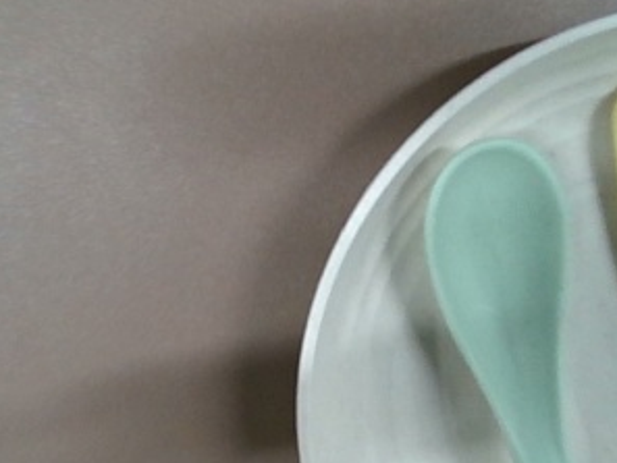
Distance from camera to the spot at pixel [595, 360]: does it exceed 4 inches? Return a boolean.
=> true
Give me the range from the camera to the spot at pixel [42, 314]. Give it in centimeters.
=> 21.4
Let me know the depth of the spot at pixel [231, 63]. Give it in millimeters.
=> 208
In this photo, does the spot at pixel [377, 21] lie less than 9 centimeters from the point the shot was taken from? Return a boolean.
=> false
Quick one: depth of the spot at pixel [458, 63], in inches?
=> 8.4
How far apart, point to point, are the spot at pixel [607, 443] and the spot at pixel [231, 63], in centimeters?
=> 14.9
